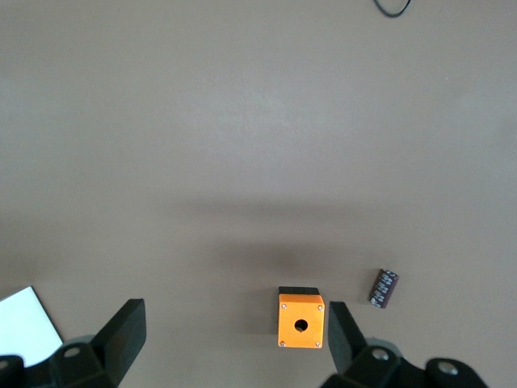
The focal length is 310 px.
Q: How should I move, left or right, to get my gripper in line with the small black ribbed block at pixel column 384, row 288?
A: Right, that's it.
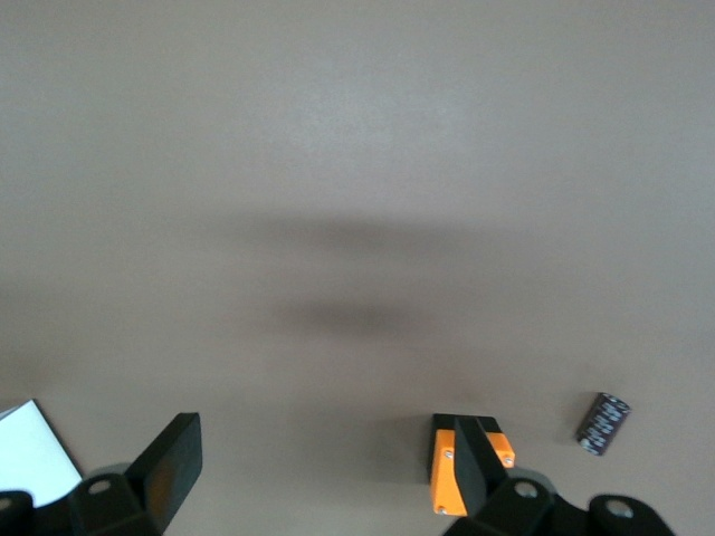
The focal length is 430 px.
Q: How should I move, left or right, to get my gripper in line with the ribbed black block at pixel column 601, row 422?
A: Right, that's it.
